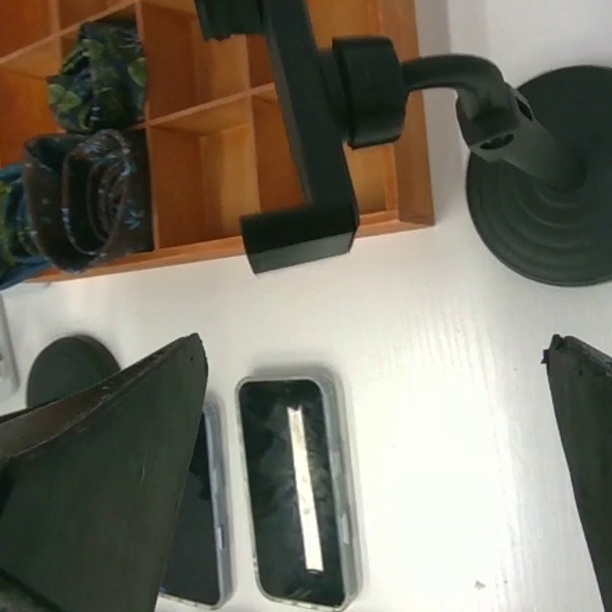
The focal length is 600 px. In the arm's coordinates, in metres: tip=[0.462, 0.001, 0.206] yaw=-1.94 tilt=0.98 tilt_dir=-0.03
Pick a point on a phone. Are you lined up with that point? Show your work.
Phone: at (289, 417)
Where the gripper would land, going straight down: (540, 317)
Error right in the picture ≈ -0.160 m
Error up in the picture ≈ -0.067 m
Picture right, in the arm's axes = (cos(yaw), sin(yaw)) = (cos(-1.94), sin(-1.94)) = (-0.361, -0.933)
Picture up, in the arm's axes = (-sin(yaw), cos(yaw)) = (0.933, -0.361)
Move = error right * picture right + error up * picture up = -0.160 * (-0.361, -0.933) + (-0.067) * (0.933, -0.361) = (-0.005, 0.173) m
New position = tip + move = (0.462, 0.001) + (-0.005, 0.173) = (0.457, 0.174) m
Length of the move = sqrt((-0.005)^2 + 0.173^2) = 0.173 m
Lined up (within 0.02 m)? 0.173 >= 0.02, so no
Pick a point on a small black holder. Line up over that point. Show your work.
Small black holder: at (579, 168)
Where the gripper would land, going straight down: (540, 317)
Error right in the picture ≈ 0.026 m
Error up in the picture ≈ 0.072 m
Picture right, in the arm's axes = (cos(yaw), sin(yaw)) = (cos(-1.94), sin(-1.94)) = (-0.361, -0.933)
Picture up, in the arm's axes = (-sin(yaw), cos(yaw)) = (0.933, -0.361)
Move = error right * picture right + error up * picture up = 0.026 * (-0.361, -0.933) + 0.072 * (0.933, -0.361) = (0.058, -0.050) m
New position = tip + move = (0.462, 0.001) + (0.058, -0.050) = (0.520, -0.049) m
Length of the move = sqrt(0.058^2 + (-0.050)^2) = 0.077 m
Lined up to begin with (within 0.02 m)? 0.077 >= 0.02, so no
